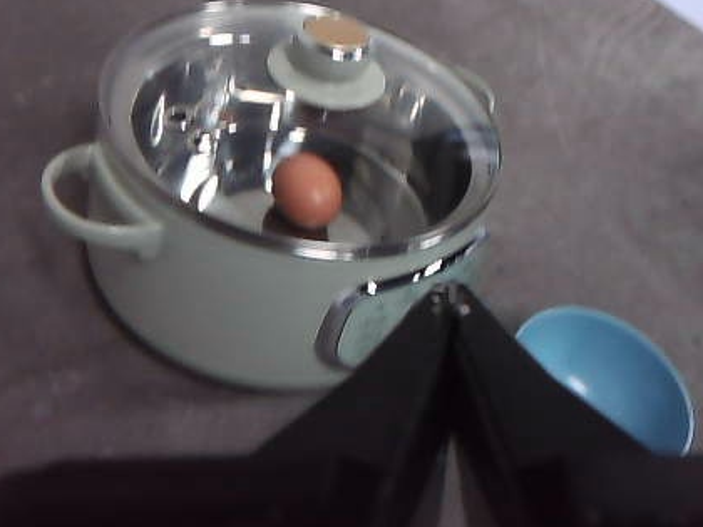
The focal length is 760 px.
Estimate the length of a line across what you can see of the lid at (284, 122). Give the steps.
Real span ≈ 23.4 cm
Edge pixels: (102, 74), (495, 179)
Span in the image = √((495 − 102)² + (179 − 74)²) = 407 px
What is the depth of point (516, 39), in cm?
90.1
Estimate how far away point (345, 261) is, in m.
0.377
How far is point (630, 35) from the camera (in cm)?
100.4
